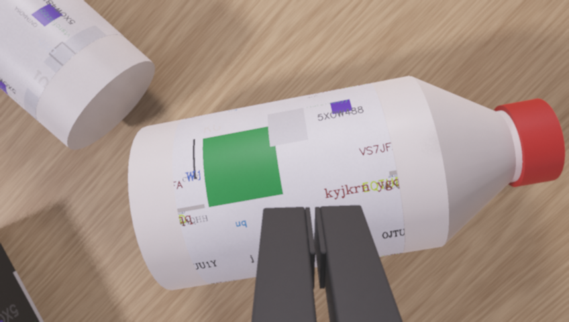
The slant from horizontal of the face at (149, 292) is 0°.
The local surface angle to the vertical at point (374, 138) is 65°.
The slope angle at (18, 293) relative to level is 90°.
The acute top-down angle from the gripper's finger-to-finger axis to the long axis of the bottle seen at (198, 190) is 9°.
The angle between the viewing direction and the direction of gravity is 8°.
